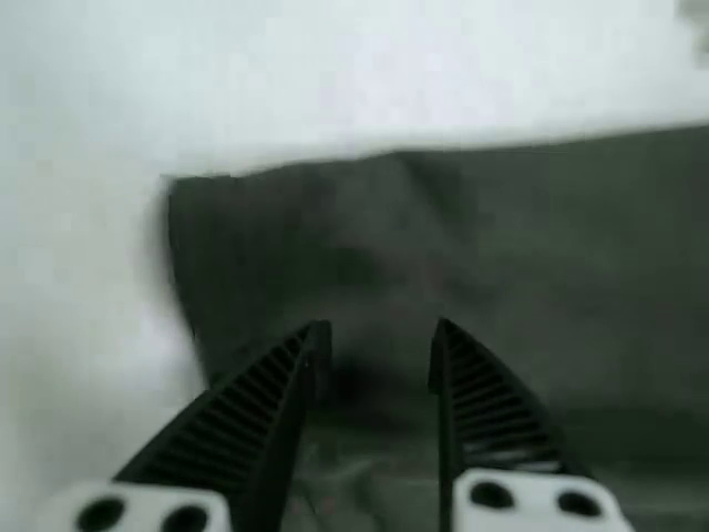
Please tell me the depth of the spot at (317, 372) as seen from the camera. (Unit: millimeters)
125

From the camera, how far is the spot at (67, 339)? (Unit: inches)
6.5

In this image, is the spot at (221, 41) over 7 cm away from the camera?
Yes.

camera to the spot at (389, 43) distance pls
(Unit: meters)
0.142

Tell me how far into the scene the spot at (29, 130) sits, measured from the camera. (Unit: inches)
5.6

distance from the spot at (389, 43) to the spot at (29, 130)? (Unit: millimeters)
105

